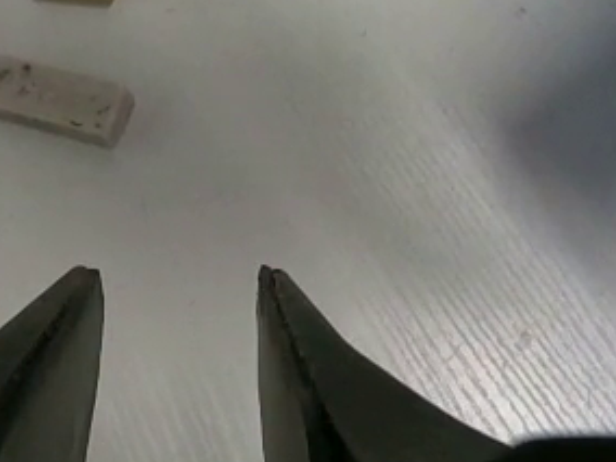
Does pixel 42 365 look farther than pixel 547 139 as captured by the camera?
No

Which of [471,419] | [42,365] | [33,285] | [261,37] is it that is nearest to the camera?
[42,365]

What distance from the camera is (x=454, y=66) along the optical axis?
0.953 feet

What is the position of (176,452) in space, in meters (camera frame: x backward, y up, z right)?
(-0.254, -0.066, -0.040)

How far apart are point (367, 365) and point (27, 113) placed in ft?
0.71

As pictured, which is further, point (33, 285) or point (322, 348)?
point (33, 285)

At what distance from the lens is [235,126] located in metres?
0.29

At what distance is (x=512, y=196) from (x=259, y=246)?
0.08 meters

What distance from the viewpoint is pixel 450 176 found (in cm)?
27.8

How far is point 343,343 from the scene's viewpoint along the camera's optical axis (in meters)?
0.11

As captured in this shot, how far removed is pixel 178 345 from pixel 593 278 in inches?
4.99

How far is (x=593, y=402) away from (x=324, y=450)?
0.634 feet

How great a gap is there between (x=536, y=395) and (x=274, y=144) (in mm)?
113

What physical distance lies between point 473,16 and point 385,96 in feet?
0.14

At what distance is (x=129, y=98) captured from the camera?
290mm

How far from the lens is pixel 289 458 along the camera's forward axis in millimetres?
97

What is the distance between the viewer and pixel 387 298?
26.6 centimetres

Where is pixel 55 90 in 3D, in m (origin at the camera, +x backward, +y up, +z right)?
(-0.287, 0.049, -0.088)

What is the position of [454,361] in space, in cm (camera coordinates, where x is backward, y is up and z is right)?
(-25.8, -3.8, 4.2)

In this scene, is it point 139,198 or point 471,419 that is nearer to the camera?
point 471,419

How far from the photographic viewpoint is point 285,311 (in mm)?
122

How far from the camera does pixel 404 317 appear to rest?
26.3cm

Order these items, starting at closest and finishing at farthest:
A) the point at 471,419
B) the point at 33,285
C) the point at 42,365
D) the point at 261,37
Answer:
the point at 42,365 < the point at 471,419 < the point at 33,285 < the point at 261,37
